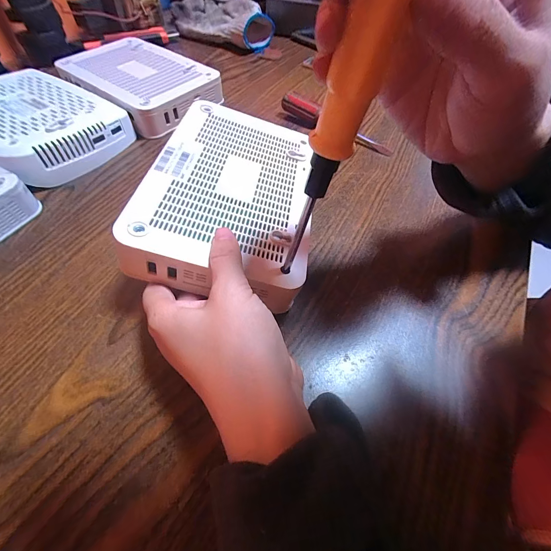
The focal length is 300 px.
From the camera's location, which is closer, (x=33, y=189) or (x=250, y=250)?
(x=250, y=250)

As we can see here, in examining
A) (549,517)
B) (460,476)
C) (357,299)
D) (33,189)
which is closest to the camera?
(549,517)

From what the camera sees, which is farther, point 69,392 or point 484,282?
point 484,282

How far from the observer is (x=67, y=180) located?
0.938ft

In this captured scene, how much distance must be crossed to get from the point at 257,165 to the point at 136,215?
10.9 centimetres

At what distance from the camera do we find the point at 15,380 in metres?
0.18

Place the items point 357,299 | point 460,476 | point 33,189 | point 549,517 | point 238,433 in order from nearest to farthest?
point 238,433, point 549,517, point 460,476, point 357,299, point 33,189

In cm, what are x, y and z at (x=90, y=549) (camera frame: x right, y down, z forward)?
(-8.7, 12.9, 14.4)

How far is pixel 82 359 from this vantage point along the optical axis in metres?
0.20

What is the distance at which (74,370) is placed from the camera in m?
0.19

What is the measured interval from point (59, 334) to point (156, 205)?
0.11 metres

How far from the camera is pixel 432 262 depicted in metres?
0.25

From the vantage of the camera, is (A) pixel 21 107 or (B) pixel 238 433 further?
(A) pixel 21 107

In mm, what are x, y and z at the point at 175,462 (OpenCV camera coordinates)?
(-54, 101, 165)

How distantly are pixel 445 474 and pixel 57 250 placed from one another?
1.003ft

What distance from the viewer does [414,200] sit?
291 mm

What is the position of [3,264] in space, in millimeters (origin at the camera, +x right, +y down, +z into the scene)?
(-209, -8, 233)

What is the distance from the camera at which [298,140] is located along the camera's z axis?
0.28 metres

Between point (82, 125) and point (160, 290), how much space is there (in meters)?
0.21

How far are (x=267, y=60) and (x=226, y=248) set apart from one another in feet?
1.34

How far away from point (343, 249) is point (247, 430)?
174mm

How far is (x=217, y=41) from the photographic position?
1.525ft

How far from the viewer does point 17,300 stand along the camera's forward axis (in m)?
0.22
